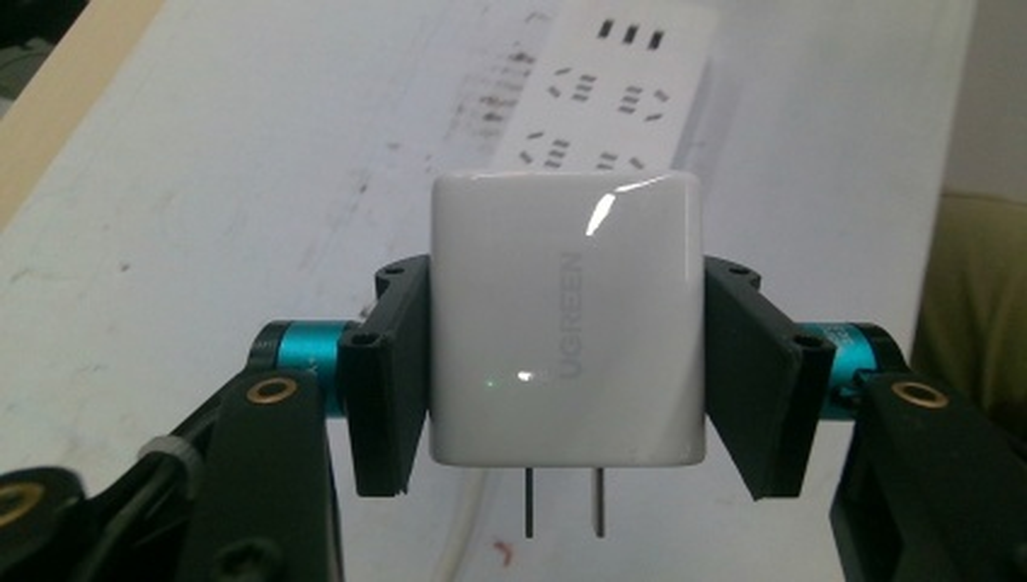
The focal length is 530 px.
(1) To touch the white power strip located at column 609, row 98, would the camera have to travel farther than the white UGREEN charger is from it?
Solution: Yes
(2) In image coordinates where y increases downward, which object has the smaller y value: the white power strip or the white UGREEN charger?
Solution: The white power strip
